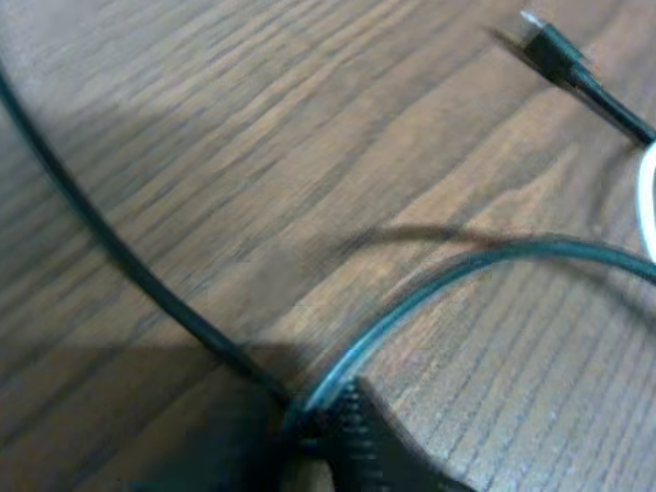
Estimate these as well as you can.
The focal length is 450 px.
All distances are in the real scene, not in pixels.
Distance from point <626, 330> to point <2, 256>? 0.170 m
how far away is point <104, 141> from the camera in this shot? 0.126 m
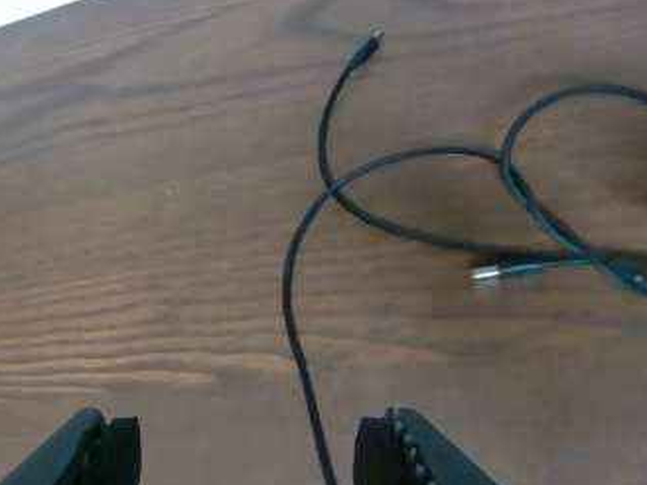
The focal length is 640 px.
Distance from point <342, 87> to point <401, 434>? 0.368 m
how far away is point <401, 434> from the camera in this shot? 0.088 m
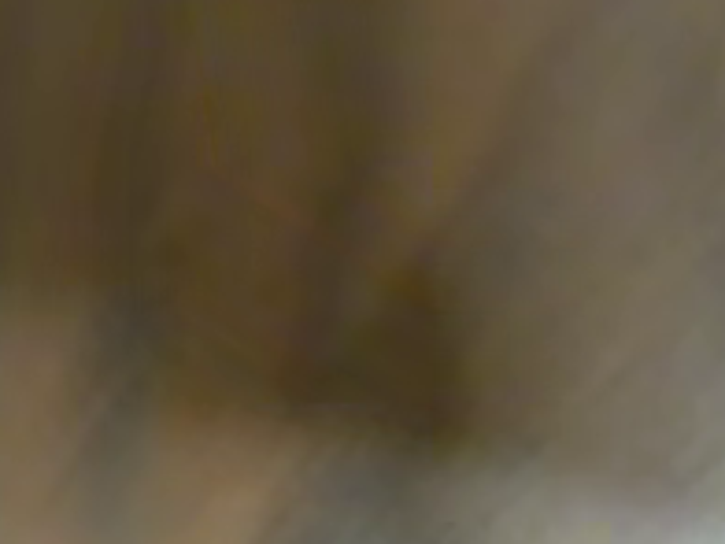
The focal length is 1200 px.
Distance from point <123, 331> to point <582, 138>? 0.055 m
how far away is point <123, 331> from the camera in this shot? 0.140 m
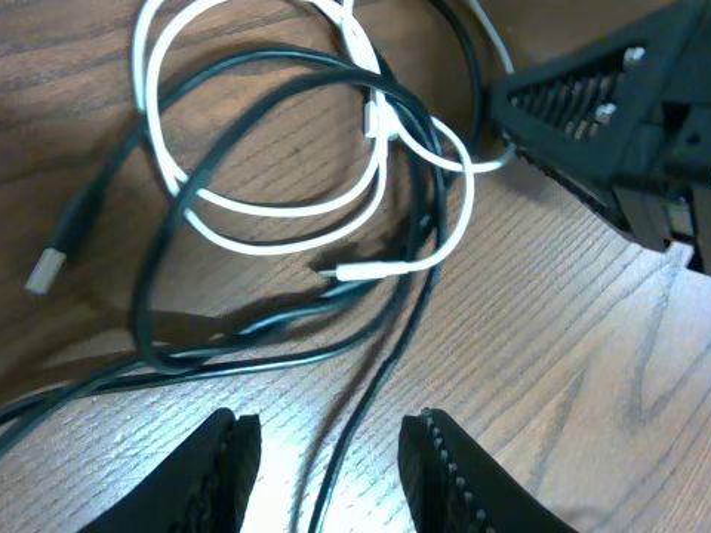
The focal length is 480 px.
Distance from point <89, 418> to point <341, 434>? 0.086 m
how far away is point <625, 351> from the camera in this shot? 0.265 m
